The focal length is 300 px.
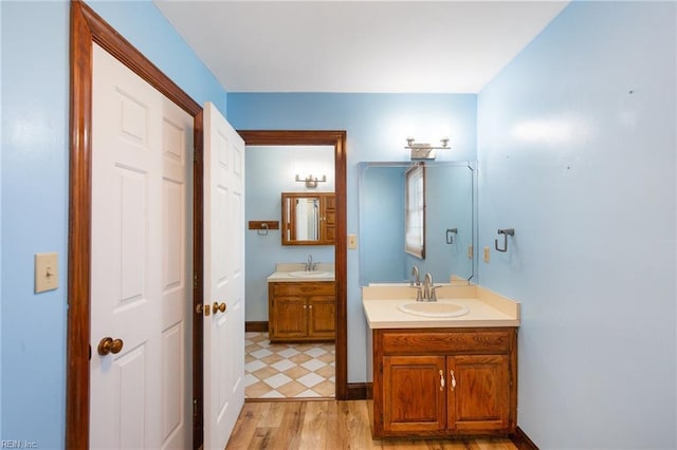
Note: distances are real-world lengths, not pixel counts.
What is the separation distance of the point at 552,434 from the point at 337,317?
1361 mm

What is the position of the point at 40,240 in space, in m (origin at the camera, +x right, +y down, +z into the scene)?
(-0.82, 0.04, 0.84)

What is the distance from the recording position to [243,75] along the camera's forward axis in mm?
2029

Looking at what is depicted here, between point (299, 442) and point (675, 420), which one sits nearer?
point (675, 420)

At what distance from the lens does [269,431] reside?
6.38 ft

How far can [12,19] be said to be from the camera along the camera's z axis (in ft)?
2.53

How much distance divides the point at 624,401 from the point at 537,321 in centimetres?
51

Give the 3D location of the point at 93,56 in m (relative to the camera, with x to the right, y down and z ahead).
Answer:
(-0.82, -0.57, 1.02)

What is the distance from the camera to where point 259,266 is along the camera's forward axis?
3.77 metres

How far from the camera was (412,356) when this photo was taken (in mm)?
1772

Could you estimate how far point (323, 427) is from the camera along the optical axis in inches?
77.9

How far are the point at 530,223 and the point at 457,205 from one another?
0.71 m

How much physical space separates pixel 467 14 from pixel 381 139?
3.29 feet

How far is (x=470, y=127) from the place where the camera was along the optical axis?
7.66 ft

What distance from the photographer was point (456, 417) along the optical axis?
1.78 metres

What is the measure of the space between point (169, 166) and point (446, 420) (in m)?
2.06

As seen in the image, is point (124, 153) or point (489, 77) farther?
point (489, 77)

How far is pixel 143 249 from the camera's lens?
1287 millimetres

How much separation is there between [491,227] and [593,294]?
90 cm

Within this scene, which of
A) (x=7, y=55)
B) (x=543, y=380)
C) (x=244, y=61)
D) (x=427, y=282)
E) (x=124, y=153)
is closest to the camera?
(x=7, y=55)

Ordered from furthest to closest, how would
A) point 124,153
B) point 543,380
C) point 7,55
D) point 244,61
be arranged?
point 244,61
point 543,380
point 124,153
point 7,55

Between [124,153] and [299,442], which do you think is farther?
[299,442]

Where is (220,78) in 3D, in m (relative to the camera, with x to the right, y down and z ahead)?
(-0.80, -1.00, 2.07)
